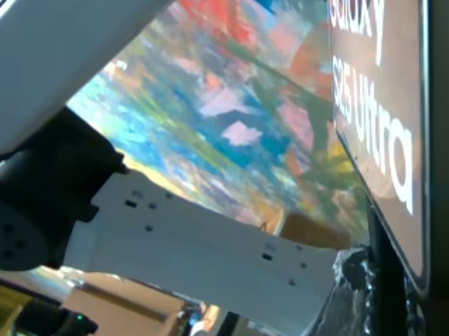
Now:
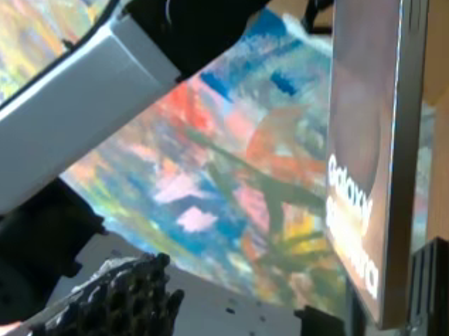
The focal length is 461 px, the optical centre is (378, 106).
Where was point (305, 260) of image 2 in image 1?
[348, 178]
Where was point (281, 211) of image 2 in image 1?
[325, 130]
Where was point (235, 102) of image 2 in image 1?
[279, 15]
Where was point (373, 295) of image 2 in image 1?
moved
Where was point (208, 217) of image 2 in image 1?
[253, 132]
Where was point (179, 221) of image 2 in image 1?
[224, 135]
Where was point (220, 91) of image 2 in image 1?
[262, 2]
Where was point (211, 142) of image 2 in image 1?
[254, 57]
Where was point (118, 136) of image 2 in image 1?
[160, 48]
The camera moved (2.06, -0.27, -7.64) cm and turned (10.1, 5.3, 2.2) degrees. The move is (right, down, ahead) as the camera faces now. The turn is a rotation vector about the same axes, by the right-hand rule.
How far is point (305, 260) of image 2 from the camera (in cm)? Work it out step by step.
In image 1: (348, 178)
Lens distortion: small
Corrected for the turn = (348, 178) rotated by (-10.1, -5.3, -2.2) degrees = (307, 268)
Shift in y = 268 - 260 = 8 px, too small to triangulate
Estimated depth: about 137.4 cm
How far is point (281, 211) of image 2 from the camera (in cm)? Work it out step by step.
In image 1: (325, 130)
Lens distortion: small
Corrected for the turn = (325, 130) rotated by (-10.1, -5.3, -2.2) degrees = (282, 217)
Shift in y = 217 - 211 = 6 px, too small to triangulate
Estimated depth: about 124.3 cm
